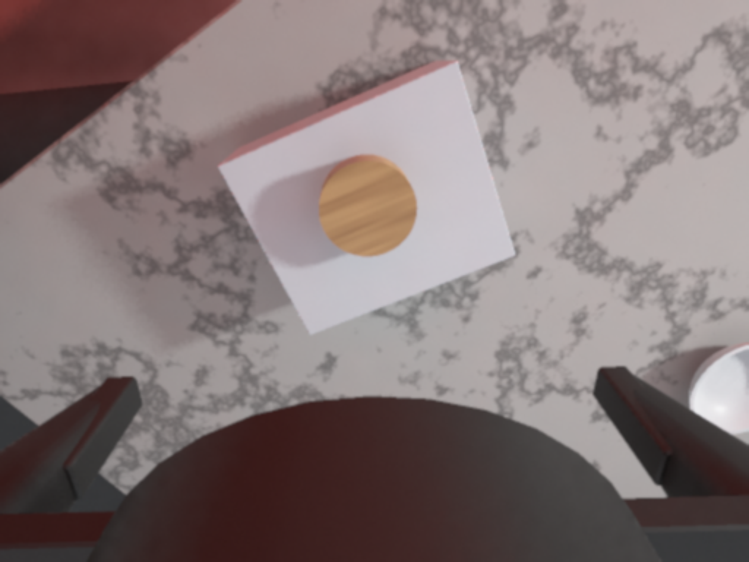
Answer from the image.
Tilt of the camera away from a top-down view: 25 degrees
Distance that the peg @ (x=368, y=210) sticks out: 1.7 cm
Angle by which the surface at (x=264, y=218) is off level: 0 degrees
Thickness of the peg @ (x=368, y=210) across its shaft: 4.7 cm
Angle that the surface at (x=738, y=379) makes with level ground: 0 degrees
